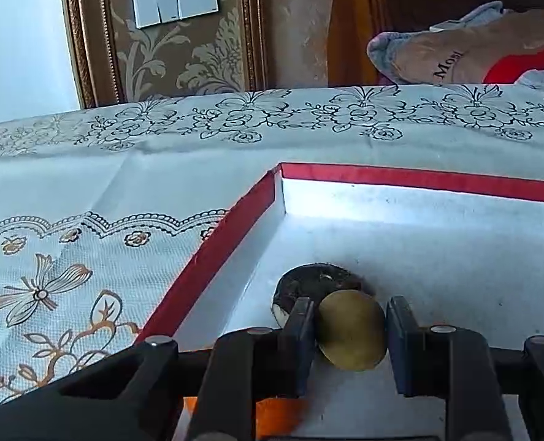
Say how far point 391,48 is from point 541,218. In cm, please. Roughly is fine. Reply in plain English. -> From point 391,48 to point 541,218 it is 87 centimetres.
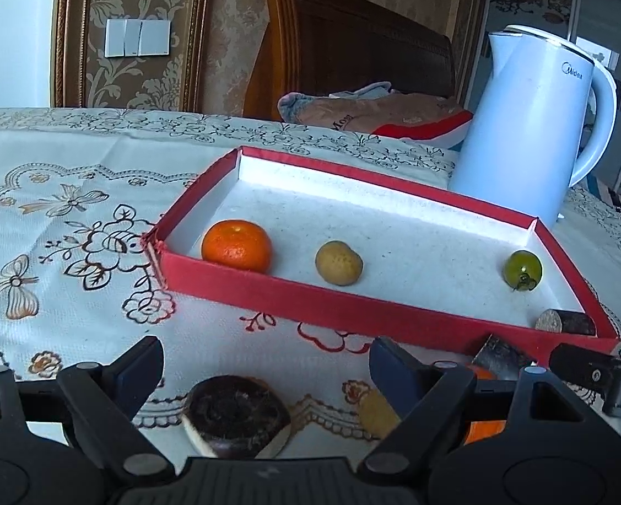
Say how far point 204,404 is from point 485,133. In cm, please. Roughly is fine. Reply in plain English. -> From point 204,404 to point 485,133 it is 42 centimetres.
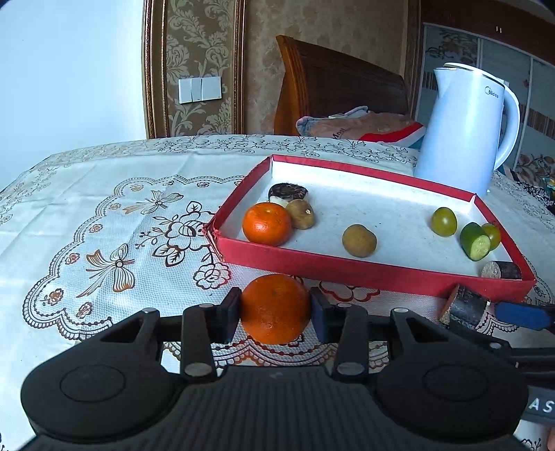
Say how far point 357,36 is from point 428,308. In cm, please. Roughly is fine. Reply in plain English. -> From point 357,36 to point 428,308 it is 190 centimetres.
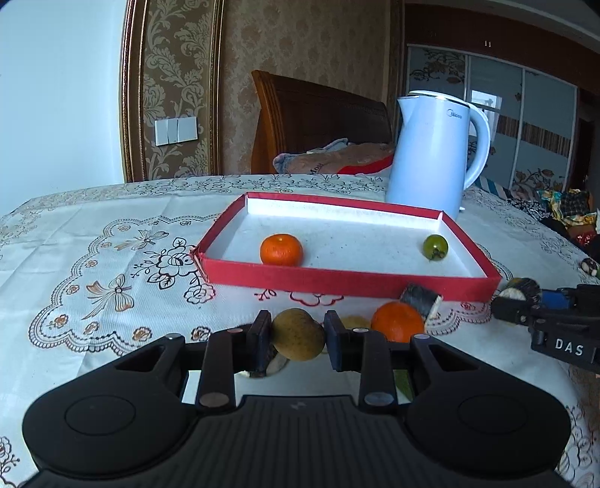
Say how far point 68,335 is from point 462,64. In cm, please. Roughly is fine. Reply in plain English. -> From point 68,335 to point 462,64 it is 403 centimetres.
